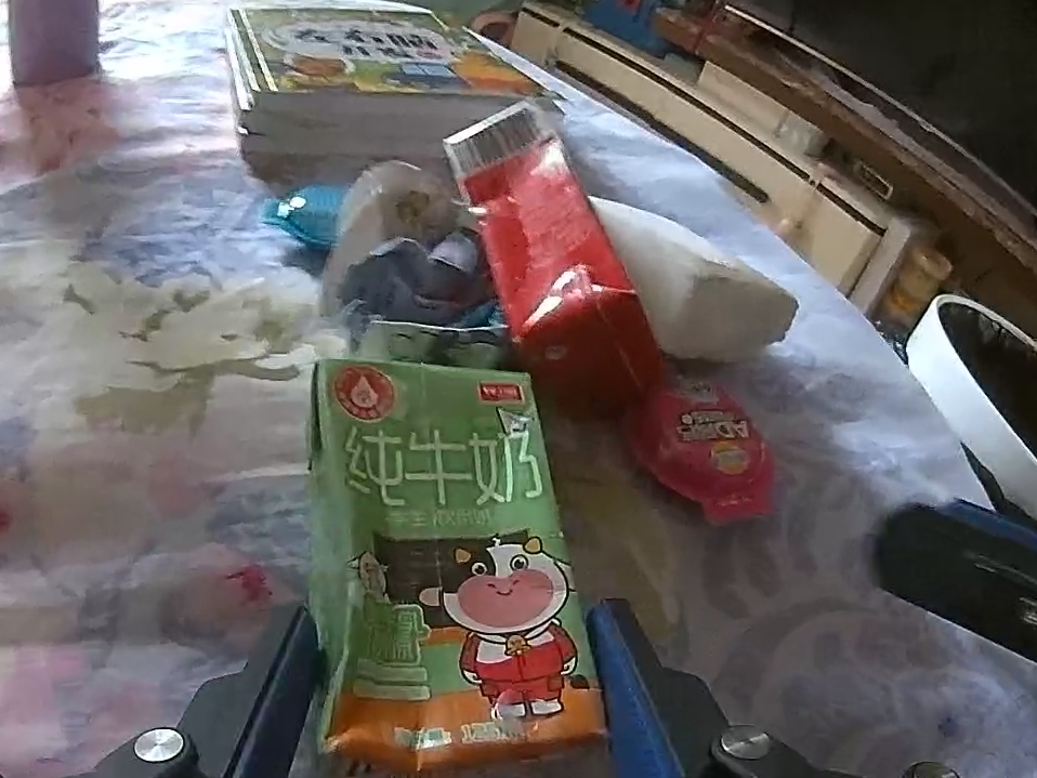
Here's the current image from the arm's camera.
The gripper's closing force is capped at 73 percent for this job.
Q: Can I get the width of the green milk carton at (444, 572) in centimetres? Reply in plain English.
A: 4.7cm
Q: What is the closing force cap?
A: The closing force is capped at 73 percent.
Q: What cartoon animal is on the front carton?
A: A cow in clothes
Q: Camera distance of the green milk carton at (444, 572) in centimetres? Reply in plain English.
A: Somewhere near 11.4cm.
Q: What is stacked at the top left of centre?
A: It is a stack of books.
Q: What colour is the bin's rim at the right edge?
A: The rim is white.
